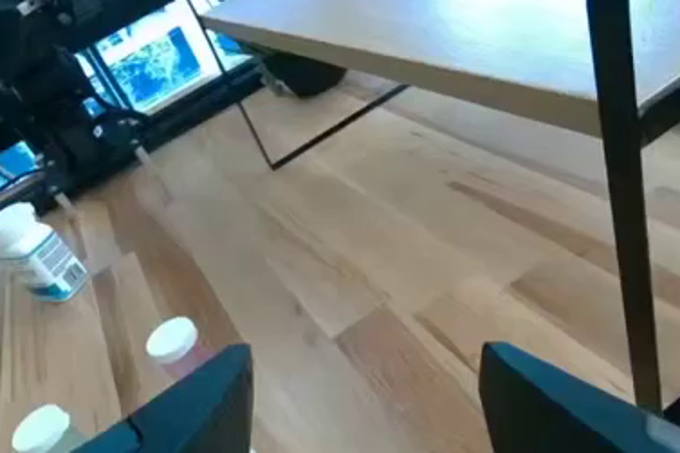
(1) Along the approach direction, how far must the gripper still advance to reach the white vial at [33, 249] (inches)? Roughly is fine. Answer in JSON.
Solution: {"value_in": 14}
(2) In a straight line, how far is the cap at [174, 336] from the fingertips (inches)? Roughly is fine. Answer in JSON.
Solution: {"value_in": 8}
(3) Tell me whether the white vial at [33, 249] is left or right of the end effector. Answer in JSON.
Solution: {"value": "left"}
